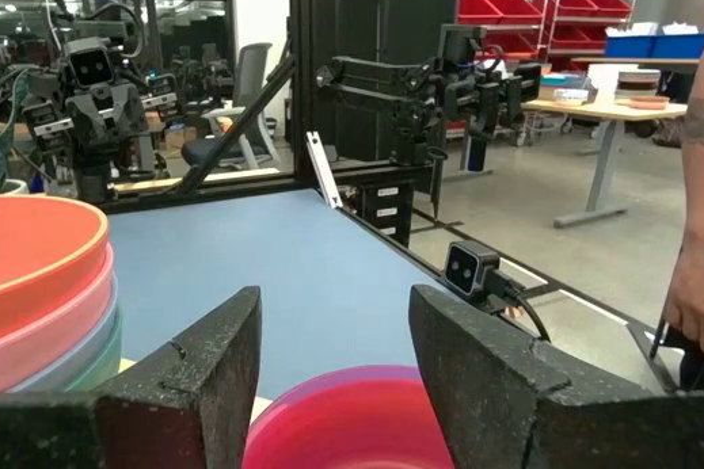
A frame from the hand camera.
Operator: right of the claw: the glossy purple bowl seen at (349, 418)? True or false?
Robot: true
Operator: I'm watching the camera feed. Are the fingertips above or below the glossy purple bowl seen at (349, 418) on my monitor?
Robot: above
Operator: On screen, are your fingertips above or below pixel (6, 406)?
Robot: above
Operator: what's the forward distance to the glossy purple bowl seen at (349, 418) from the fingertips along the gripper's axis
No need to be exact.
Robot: approximately 5 centimetres
